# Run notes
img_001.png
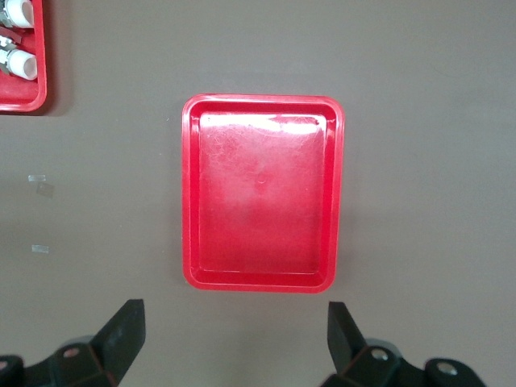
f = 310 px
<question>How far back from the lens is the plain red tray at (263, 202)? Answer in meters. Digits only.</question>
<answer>0.549</answer>
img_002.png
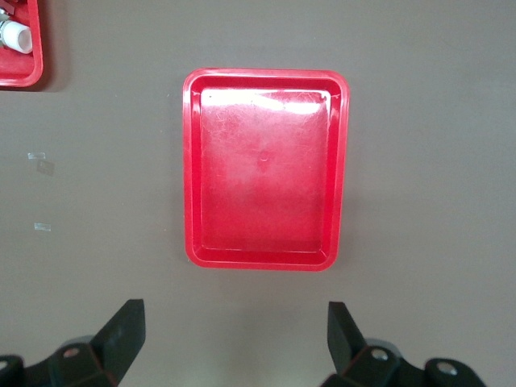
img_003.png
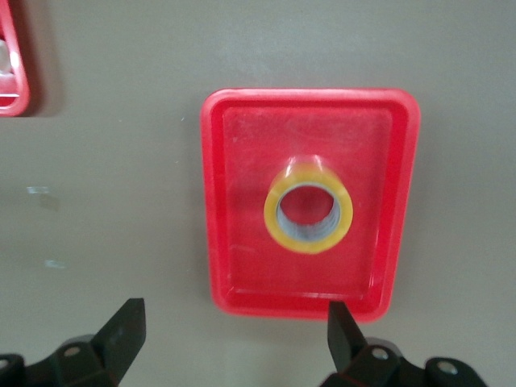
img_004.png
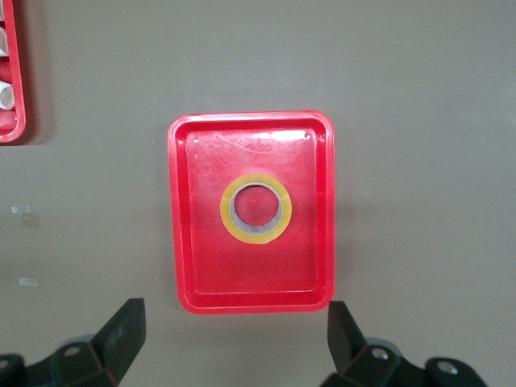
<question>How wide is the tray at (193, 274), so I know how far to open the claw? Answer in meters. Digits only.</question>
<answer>0.263</answer>
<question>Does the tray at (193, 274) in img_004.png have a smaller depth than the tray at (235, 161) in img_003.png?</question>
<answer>no</answer>
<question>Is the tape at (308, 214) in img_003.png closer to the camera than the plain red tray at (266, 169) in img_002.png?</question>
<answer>yes</answer>
